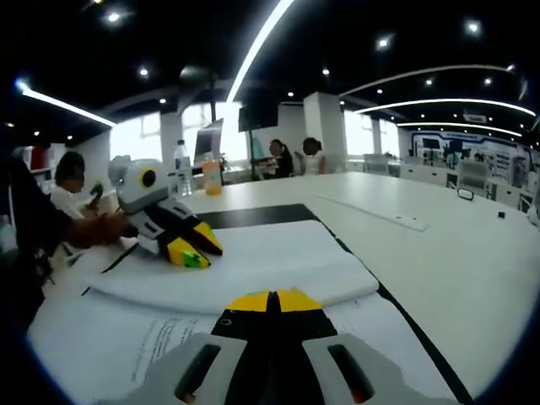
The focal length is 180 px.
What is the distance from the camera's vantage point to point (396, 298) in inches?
4.16

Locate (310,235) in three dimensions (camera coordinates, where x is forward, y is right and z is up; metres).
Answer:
(0.238, 0.051, -0.038)

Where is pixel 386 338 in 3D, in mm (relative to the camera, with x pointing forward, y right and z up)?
(73, 71, -82)

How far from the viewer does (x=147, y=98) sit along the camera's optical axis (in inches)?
105.94

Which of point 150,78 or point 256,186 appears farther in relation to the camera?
point 150,78

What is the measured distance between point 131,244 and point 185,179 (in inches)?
17.26

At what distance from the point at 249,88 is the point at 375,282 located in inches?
180.24

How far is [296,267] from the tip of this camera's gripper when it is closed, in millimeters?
43

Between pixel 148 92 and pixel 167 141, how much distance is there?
4.520ft

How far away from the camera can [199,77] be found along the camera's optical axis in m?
0.766

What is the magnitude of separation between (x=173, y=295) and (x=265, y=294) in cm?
9.5

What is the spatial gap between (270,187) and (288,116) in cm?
441.9

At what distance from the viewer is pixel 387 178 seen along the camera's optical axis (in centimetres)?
74.2

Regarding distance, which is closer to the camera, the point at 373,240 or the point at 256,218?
the point at 373,240

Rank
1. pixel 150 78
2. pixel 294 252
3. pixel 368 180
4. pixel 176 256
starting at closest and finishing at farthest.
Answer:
pixel 176 256 < pixel 294 252 < pixel 368 180 < pixel 150 78

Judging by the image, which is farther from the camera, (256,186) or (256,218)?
(256,186)

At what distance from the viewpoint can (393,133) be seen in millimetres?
5020

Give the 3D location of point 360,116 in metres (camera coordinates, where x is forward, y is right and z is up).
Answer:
(4.657, 2.784, 2.887)

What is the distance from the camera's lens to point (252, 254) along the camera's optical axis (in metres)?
0.202

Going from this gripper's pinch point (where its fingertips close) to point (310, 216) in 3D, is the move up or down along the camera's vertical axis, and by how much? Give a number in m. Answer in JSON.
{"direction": "up", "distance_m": 0.040}

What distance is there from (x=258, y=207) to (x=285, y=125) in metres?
4.536

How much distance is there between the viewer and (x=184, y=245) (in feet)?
0.574

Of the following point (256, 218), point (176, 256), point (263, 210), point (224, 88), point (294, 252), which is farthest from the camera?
point (224, 88)

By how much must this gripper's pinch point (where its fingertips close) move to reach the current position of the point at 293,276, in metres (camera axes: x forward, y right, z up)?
(0.028, 0.008, -0.007)

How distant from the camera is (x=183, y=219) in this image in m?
0.213

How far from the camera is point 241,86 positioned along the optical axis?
3.458m

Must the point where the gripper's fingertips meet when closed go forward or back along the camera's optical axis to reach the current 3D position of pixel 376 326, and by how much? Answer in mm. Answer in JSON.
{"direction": "back", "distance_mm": 42}
